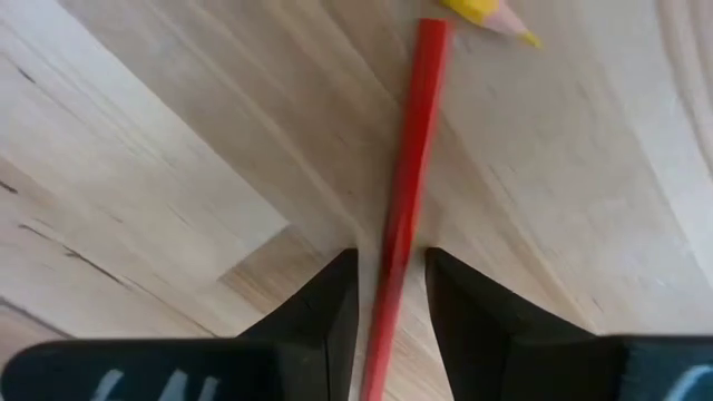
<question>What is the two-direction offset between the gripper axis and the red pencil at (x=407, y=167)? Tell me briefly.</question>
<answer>Just 0.1 centimeters right and 3.1 centimeters up.</answer>
